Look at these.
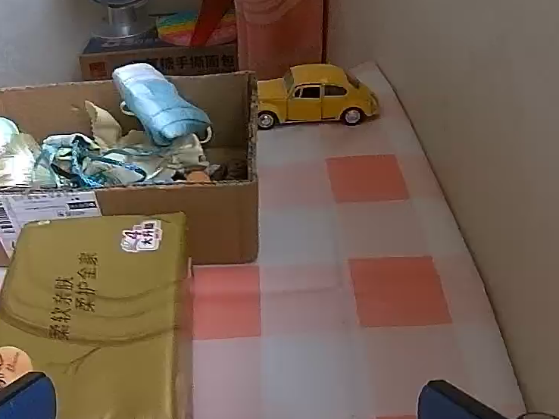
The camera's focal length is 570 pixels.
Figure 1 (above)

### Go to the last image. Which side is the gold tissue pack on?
left

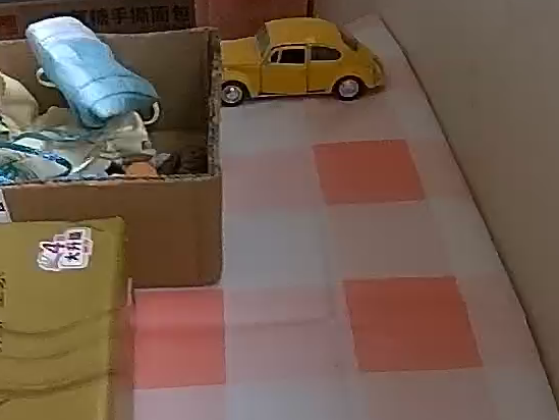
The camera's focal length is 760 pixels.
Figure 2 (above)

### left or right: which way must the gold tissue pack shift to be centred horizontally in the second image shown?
right

